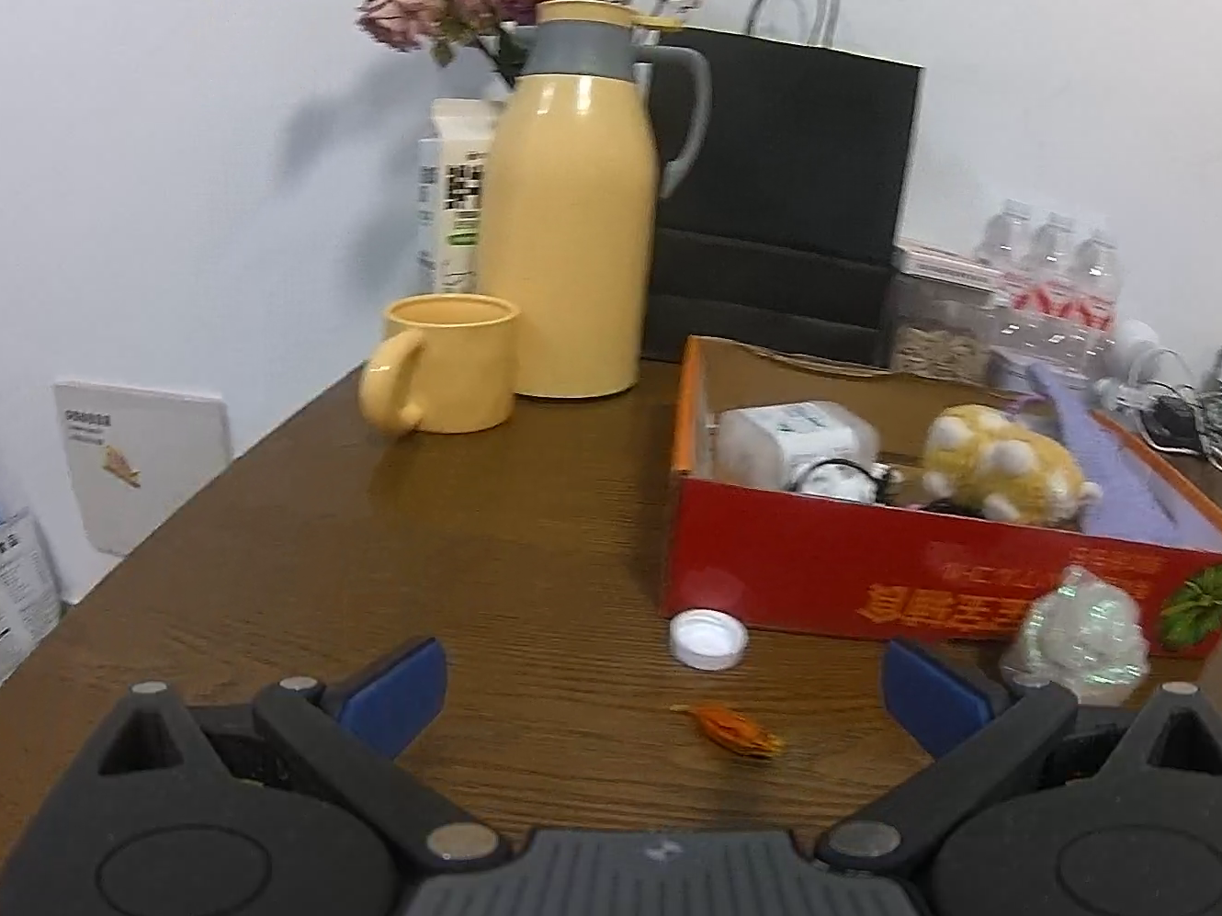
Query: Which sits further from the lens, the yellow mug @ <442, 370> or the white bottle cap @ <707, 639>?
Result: the yellow mug
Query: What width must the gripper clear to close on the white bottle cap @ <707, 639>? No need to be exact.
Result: 32 mm
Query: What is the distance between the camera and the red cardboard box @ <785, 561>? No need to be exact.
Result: 277 mm
